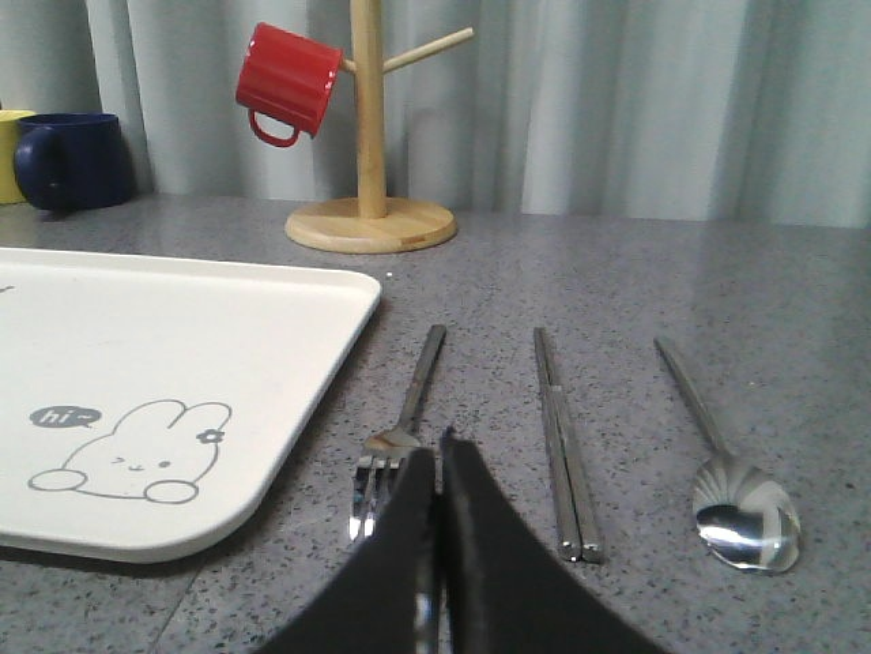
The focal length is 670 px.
To blur out the slim shiny silver utensil at pixel <579, 534> for privacy, which half of the image should I blur, right or left? Answer: right
When passing the spoon at pixel <745, 514> over to the fork at pixel <385, 448>, does the object travel rightward in the photo? Answer: no
Would the slim shiny silver utensil at pixel <579, 534> survive a crop that discards everything to the left of the gripper? Answer: yes
One statement says the spoon at pixel <745, 514> is right of the image centre; another says it is left. Which should be accepted, the first or the second? Answer: the first
